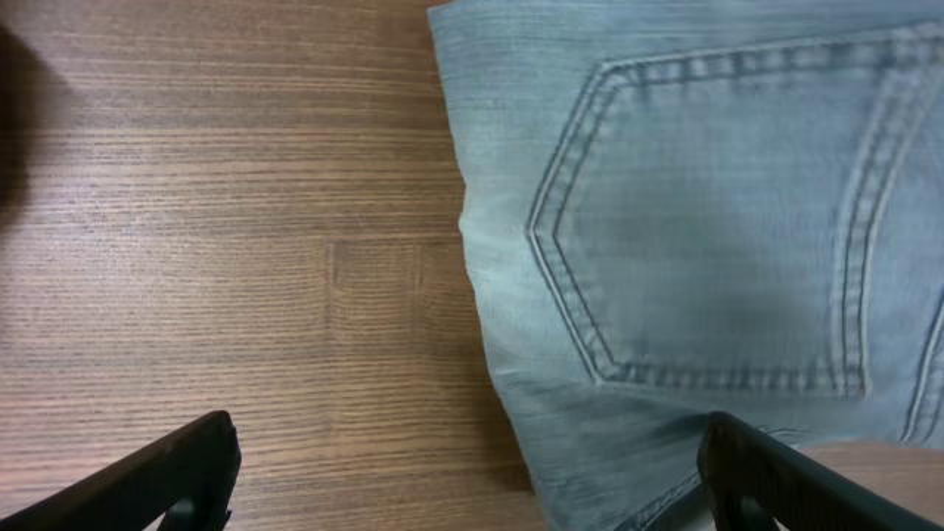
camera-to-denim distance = 22.6 centimetres.
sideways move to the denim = Right 10.8 centimetres.
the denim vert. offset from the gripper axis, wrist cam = Up 2.8 centimetres.
